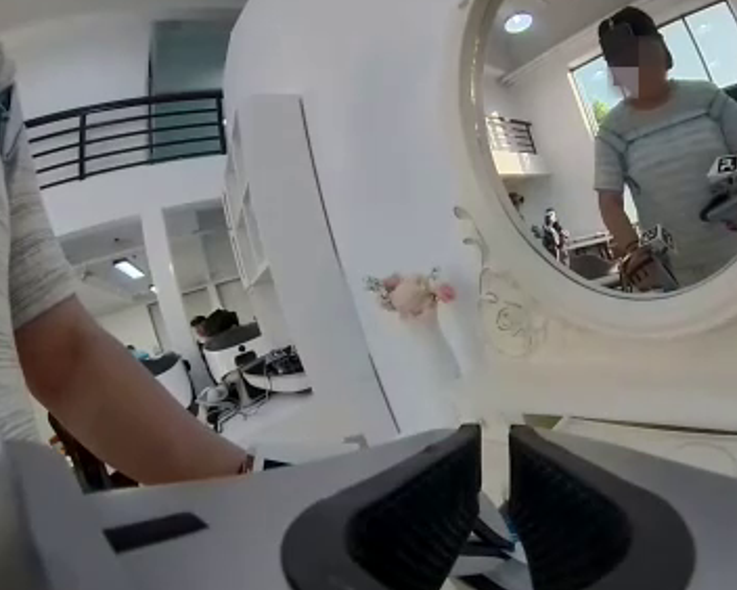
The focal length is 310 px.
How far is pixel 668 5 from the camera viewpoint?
0.175 meters

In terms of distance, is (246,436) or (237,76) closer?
(246,436)

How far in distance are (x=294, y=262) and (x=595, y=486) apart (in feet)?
4.021

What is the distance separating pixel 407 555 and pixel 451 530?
2.1 cm

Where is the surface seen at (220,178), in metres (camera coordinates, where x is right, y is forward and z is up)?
(-1.707, 3.552, 1.242)

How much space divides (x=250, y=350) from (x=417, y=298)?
2.310 m

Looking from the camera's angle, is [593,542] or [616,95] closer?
[593,542]

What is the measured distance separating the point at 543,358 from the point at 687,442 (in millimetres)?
301

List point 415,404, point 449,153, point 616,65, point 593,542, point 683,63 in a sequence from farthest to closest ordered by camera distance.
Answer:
point 415,404
point 449,153
point 616,65
point 683,63
point 593,542

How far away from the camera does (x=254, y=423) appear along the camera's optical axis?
3.994ft

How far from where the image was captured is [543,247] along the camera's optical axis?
455 mm

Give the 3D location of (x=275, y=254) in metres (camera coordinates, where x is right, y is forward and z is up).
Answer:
(-0.340, 1.200, 0.143)

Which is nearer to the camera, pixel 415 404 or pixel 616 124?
pixel 616 124

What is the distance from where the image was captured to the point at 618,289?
13.91 inches

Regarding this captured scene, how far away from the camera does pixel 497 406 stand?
1.514ft

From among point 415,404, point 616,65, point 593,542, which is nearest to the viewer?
point 593,542

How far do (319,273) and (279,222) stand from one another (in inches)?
9.30

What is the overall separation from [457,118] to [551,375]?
0.473 metres

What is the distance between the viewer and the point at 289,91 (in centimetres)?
139.7

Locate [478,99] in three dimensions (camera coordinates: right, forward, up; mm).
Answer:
(170, 470, 344)

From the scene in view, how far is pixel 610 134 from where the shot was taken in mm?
312

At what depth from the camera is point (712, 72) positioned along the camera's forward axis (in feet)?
0.539

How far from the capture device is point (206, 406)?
1.443 m
